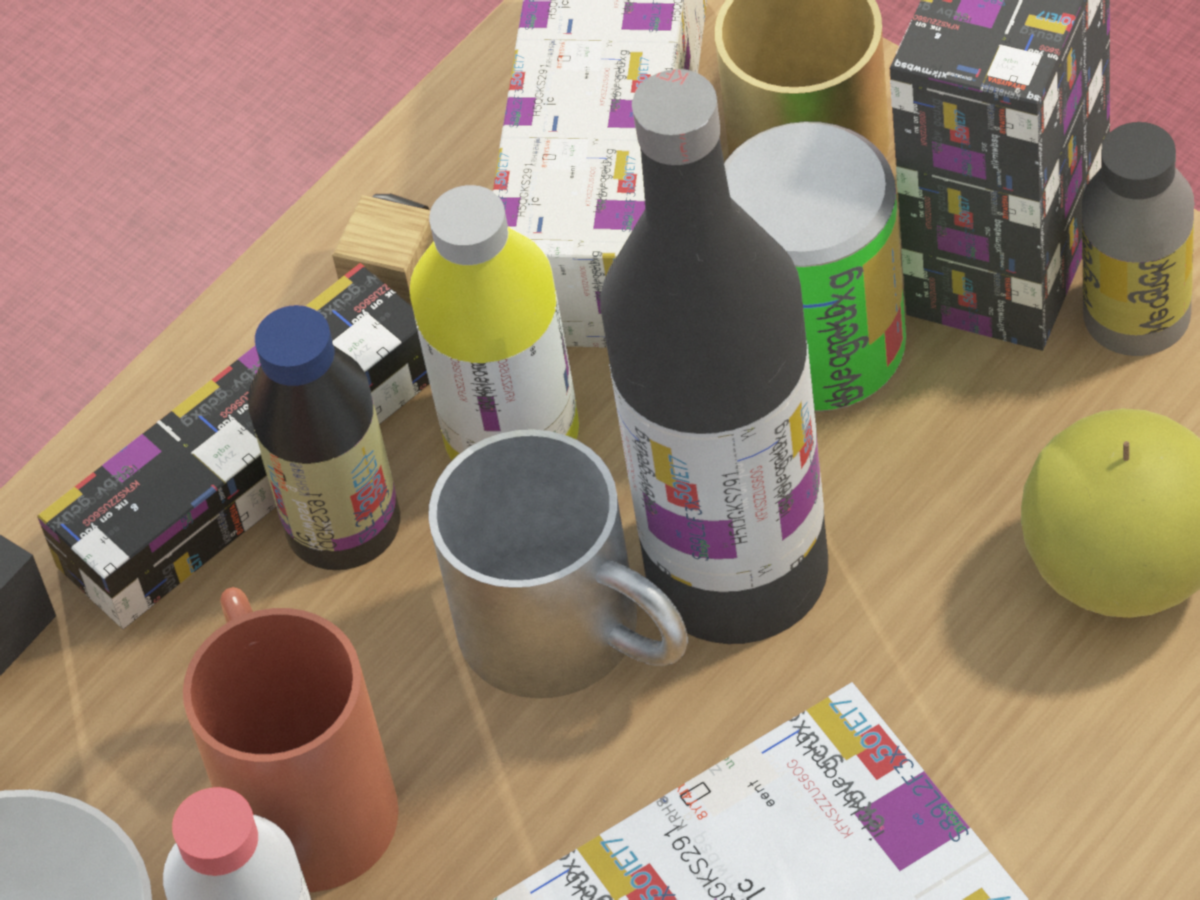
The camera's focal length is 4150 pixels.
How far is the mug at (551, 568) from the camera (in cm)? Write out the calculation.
Physical size ≈ 10.9 cm
Opposite edges: (511, 432), (586, 686)
Apparent size = √((586 − 511)² + (686 − 432)²) = 265 px
Depth = focal length × physical size / apparent size = 4150 × 10.9 / 265 = 170.7 cm
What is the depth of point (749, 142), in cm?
169.8
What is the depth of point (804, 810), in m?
1.620
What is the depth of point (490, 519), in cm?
169.6
